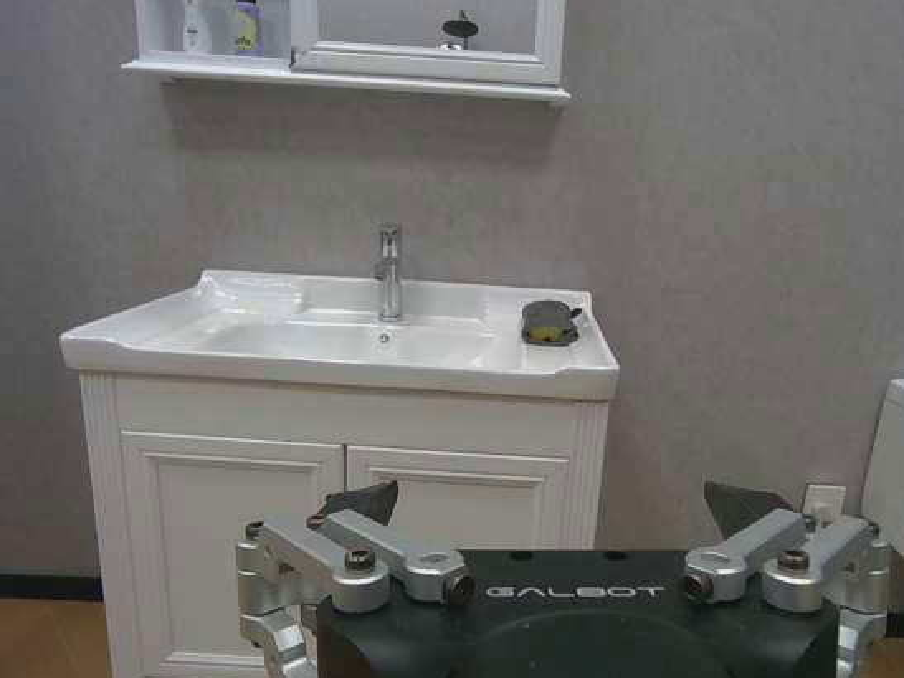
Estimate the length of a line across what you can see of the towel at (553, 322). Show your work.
True size ≈ 10.3 cm
Endpoints: (521, 320), (577, 325)
Size in the image = √((577 − 521)² + (325 − 320)²) = 56 px
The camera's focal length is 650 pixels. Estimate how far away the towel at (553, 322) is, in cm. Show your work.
Distance = focal length × true size / size in the image = 650 × 10.3 / 56 = 119.6 cm
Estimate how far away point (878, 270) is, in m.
1.362
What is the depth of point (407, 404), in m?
0.940
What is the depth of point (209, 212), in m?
1.326
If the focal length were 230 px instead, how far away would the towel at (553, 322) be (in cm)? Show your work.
Distance = focal length × true size / size in the image = 230 × 10.3 / 56 = 42.3 cm
